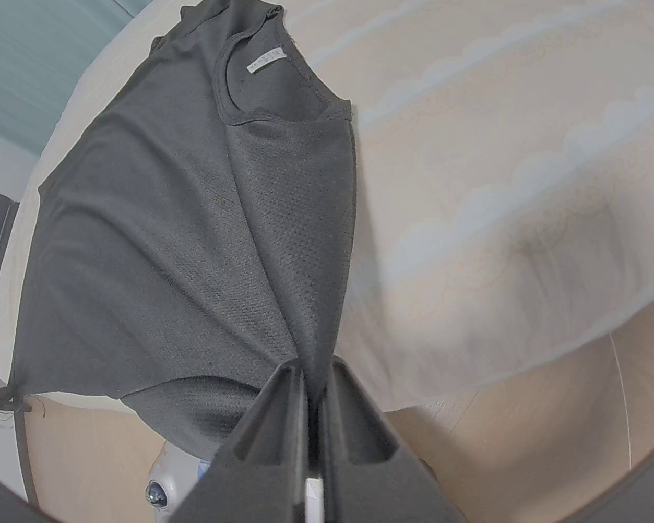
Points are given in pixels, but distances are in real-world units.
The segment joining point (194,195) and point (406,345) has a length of 6 inches.
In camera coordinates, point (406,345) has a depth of 4 inches.
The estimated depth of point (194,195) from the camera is 6 inches.
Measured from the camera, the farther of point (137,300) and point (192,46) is point (192,46).
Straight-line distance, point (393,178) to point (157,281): 6 inches.
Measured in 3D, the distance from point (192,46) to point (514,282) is 14 inches.
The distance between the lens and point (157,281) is 6 inches.
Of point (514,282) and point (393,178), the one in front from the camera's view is point (514,282).
